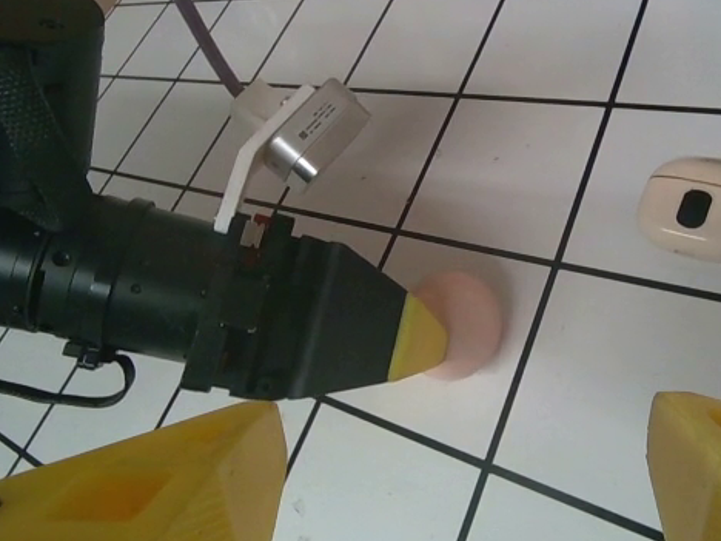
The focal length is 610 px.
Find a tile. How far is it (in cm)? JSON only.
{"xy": [615, 344], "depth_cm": 27.2}
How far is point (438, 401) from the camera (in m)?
0.292
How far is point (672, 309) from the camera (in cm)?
27.0
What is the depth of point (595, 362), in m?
0.272
